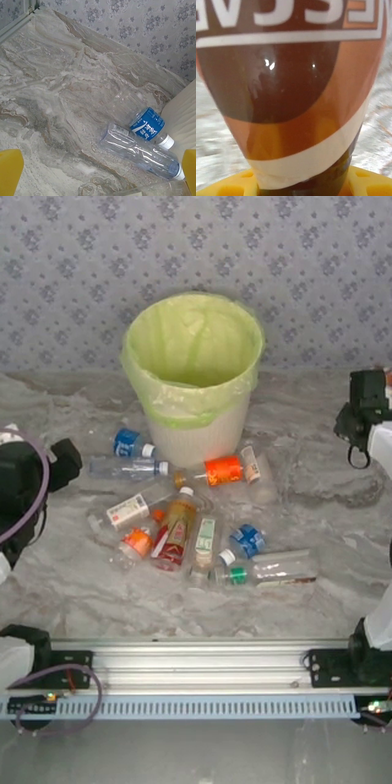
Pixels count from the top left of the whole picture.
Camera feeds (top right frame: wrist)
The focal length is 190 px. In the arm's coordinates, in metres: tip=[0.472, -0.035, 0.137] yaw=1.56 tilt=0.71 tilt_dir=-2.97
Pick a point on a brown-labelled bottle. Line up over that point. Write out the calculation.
Brown-labelled bottle: at (289, 79)
Spot straight below the gripper: (305, 176)
Error right in the image ≈ 0.005 m (measured in the arm's xy plane; from this camera angle, the point appears left of the landing spot)
Error up in the image ≈ 0.029 m
Image right, in the arm's axes = (cos(yaw), sin(yaw)) = (cos(1.56), sin(1.56)) = (0.011, 1.000)
Image up, in the arm's axes = (-sin(yaw), cos(yaw)) = (-1.000, 0.011)
Move = error right × image right + error up × image up = 0.005 × (0.011, 1.000) + 0.029 × (-1.000, 0.011) = (-0.029, 0.005) m
Goal = tip + move = (0.472, -0.035) + (-0.029, 0.005) = (0.443, -0.030) m
Distance to move = √((-0.029)² + 0.005²) = 0.029 m
Lined up to begin with (within 0.02 m)? 0.029 ≥ 0.02, so no
